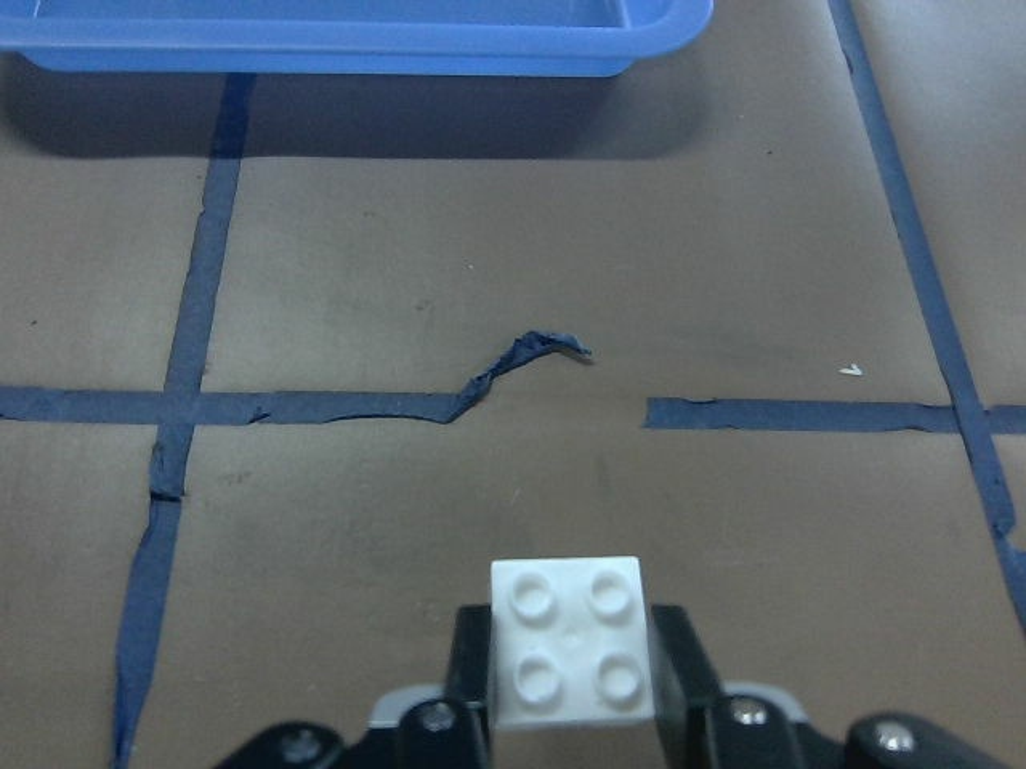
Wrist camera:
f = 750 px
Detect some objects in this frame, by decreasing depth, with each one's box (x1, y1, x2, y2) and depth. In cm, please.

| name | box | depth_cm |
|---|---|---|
| blue masking tape | [829, 0, 1026, 628] | 23.5 |
| blue masking tape | [644, 397, 957, 433] | 22.6 |
| blue masking tape | [0, 332, 590, 428] | 20.9 |
| blue masking tape | [114, 75, 253, 769] | 18.8 |

